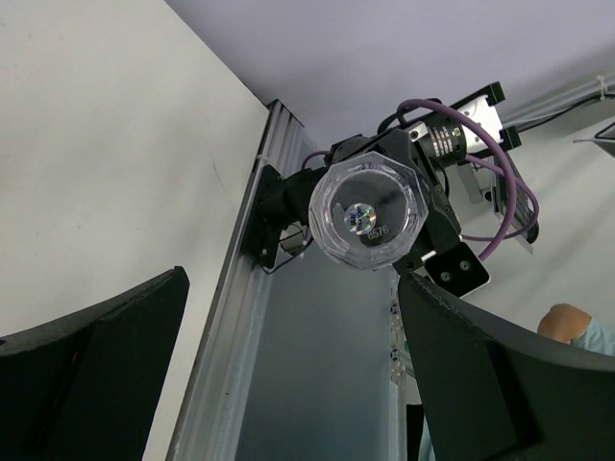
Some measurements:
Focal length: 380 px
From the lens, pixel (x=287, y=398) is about 59 cm away.
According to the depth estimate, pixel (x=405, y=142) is 24 cm from the camera.
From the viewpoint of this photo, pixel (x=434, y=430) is 11 cm away.
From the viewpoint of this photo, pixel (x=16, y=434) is 7 cm away.
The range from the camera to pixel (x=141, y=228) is 47 cm.
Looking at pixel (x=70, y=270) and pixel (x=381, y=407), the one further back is pixel (x=381, y=407).
